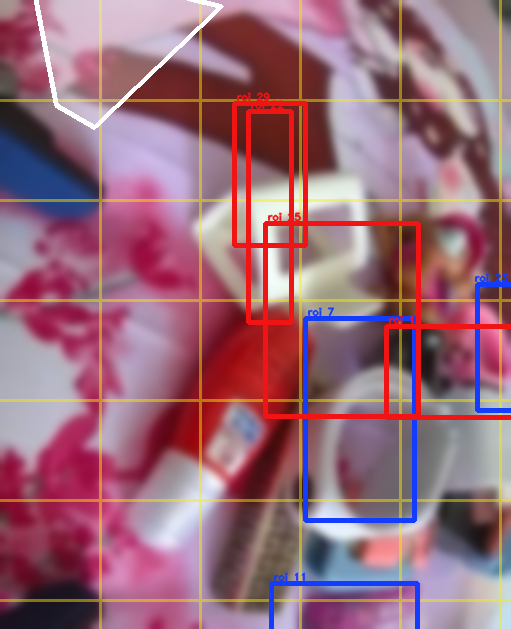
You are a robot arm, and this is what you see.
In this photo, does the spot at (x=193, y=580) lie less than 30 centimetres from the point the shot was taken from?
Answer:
yes
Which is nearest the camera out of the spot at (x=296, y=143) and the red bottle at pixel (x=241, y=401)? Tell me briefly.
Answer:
Going with the red bottle at pixel (x=241, y=401).
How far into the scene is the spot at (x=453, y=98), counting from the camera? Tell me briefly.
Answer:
Looks like 28.3 centimetres.
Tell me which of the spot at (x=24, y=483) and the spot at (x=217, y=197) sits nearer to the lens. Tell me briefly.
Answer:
The spot at (x=24, y=483), by the look of it.
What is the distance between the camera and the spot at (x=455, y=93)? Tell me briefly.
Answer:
Somewhere near 28.7 centimetres.
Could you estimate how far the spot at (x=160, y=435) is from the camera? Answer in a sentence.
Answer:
Its depth is about 11.1 centimetres.
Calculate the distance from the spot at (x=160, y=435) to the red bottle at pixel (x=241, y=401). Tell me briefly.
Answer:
Roughly 2.4 centimetres in a straight line.
